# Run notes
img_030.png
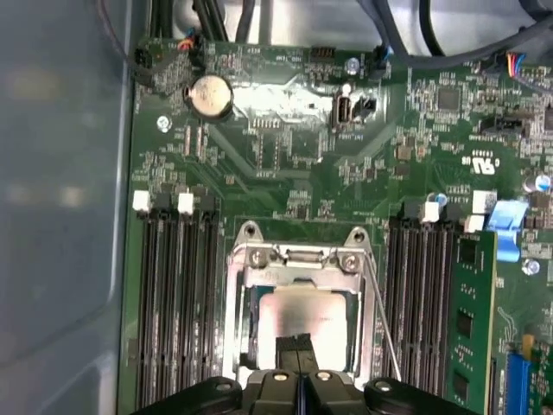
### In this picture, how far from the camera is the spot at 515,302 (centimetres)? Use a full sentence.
The camera's distance to the spot at 515,302 comes out to 17.9cm.

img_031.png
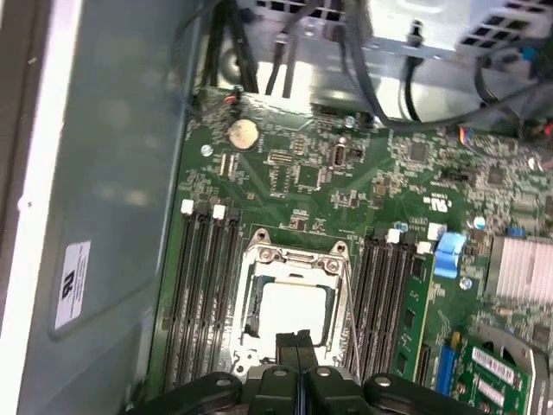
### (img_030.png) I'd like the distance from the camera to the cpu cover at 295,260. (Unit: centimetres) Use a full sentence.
The camera sees the cpu cover at 295,260 at a depth of 16.9cm.

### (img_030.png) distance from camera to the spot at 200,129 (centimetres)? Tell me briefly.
The scene depth at the spot at 200,129 is 17.4cm.

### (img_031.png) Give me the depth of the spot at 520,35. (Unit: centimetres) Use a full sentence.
The z-distance from the camera to the spot at 520,35 is 22.3cm.

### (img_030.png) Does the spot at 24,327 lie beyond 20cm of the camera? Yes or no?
No

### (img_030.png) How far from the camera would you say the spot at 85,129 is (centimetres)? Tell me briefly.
Measured from the camera, the spot at 85,129 is 13.4cm away.

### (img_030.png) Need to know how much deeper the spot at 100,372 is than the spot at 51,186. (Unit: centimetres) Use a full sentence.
The additional distance from the camera to the spot at 100,372, beyond the spot at 51,186, is 4.6cm.

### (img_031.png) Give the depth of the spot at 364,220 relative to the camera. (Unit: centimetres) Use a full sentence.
The picture puts the spot at 364,220 at a depth of 23.9cm.

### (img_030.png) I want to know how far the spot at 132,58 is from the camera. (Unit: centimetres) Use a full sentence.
The distance between the lens and the spot at 132,58 is 16.9cm.

